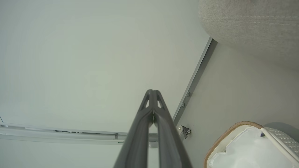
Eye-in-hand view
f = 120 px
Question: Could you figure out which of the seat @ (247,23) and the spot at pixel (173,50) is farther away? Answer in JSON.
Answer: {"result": "spot at pixel (173,50)"}

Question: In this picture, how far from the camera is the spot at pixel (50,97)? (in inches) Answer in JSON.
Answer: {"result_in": 25.7}

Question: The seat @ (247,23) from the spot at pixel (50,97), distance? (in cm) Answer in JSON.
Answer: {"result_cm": 89.5}

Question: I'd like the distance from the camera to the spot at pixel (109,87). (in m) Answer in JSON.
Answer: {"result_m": 0.675}

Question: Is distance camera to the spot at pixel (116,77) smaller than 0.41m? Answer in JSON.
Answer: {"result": false}

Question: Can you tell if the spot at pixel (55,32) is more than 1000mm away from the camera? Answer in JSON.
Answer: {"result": false}

